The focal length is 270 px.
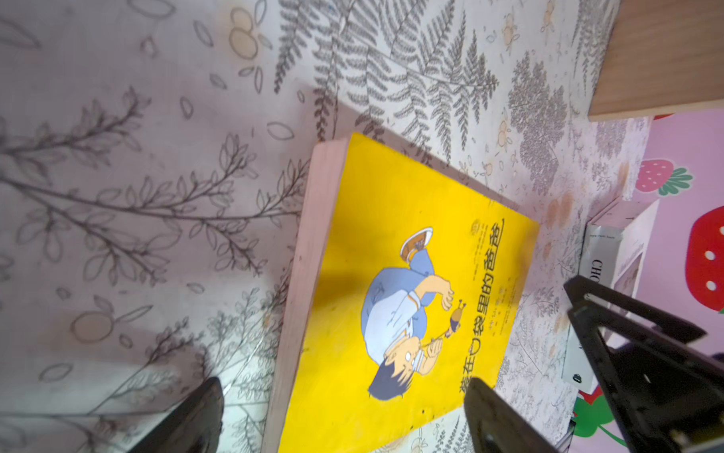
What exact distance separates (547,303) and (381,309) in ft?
0.99

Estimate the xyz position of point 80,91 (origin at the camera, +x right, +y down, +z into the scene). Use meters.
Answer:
(-0.072, -0.032, 0.065)

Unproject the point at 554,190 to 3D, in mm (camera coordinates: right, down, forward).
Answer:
(196, -33, 290)

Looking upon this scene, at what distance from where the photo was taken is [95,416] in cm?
7.5

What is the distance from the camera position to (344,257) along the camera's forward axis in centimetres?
10.5

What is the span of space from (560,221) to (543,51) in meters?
0.17

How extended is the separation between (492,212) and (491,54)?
93 millimetres

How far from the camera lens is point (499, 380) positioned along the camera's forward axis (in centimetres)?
27.9

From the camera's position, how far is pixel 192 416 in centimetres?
7.0

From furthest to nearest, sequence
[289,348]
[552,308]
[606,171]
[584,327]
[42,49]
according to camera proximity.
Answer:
[606,171]
[552,308]
[584,327]
[289,348]
[42,49]

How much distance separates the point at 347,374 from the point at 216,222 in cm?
8.5

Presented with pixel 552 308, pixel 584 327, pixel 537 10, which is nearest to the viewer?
pixel 584 327

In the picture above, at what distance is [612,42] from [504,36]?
0.752ft

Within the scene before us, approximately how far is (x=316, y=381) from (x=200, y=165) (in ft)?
0.29

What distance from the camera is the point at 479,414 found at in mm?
83

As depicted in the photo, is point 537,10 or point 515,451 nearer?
point 515,451

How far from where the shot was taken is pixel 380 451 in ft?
0.56

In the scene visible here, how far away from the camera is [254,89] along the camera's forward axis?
0.303 feet

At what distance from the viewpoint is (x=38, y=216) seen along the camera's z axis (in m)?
0.06

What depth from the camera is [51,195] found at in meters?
0.06

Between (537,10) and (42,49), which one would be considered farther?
(537,10)

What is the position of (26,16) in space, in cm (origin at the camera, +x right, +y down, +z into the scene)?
(-7.7, -4.5, 5.9)

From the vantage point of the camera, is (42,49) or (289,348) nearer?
(42,49)
